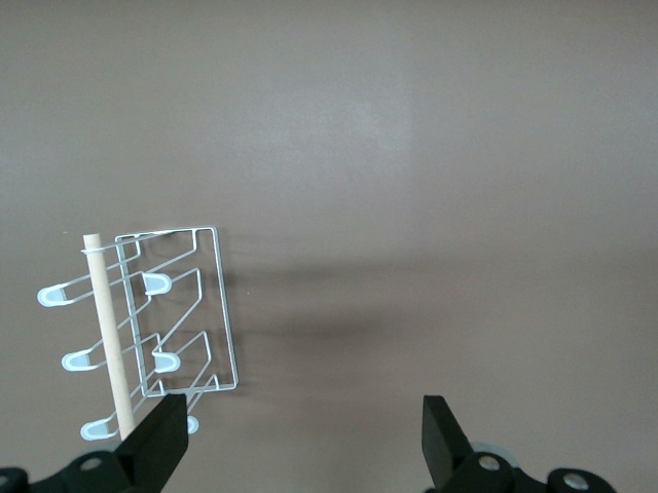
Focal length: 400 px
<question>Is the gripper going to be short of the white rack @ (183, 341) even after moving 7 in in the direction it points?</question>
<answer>yes</answer>
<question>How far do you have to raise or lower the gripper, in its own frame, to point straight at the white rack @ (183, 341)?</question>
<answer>3.8 in down</answer>
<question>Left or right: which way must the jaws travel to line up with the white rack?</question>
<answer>left</answer>
